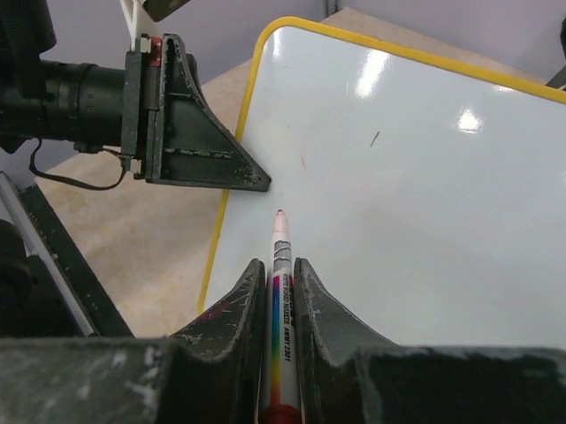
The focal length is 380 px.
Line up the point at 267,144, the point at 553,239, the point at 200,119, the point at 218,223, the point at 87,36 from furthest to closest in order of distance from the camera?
the point at 87,36 > the point at 218,223 > the point at 267,144 > the point at 200,119 > the point at 553,239

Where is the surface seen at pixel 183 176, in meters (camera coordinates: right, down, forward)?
(-0.069, -0.025, 0.270)

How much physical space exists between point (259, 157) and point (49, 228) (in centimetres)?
38.7

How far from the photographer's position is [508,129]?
0.216 m

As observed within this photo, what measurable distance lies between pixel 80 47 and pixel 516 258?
25.30 inches

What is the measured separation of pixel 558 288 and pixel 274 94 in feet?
0.740

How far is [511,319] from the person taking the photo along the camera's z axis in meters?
0.232

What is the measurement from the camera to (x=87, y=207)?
542 millimetres

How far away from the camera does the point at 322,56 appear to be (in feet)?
0.880

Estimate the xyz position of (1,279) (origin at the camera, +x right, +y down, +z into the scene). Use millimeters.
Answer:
(-240, 58, 328)

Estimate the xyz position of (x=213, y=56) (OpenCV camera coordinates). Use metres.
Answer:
(-0.135, -0.304, 0.752)

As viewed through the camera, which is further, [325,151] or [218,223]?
[218,223]

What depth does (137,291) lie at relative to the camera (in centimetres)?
44.8

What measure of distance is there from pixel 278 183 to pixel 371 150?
79 millimetres

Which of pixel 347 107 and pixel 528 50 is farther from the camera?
pixel 528 50

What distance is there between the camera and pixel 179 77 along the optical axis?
0.253m

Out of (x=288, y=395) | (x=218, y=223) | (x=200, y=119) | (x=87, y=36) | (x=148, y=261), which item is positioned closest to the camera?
(x=288, y=395)

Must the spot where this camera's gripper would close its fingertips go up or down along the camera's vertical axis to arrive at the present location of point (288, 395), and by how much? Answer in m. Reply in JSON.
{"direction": "down", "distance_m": 0.022}

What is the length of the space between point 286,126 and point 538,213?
175 millimetres

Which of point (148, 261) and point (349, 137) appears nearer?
point (349, 137)

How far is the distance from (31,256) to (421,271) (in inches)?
18.54

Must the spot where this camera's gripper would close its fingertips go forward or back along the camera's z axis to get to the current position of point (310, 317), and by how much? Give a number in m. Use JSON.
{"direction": "back", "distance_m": 0.061}

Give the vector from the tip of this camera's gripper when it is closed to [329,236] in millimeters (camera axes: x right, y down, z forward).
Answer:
(35, -3, 140)

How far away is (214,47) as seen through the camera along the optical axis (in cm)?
73.9

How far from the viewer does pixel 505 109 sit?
0.215 m

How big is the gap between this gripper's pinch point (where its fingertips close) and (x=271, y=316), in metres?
0.036

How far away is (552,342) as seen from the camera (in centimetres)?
22.2
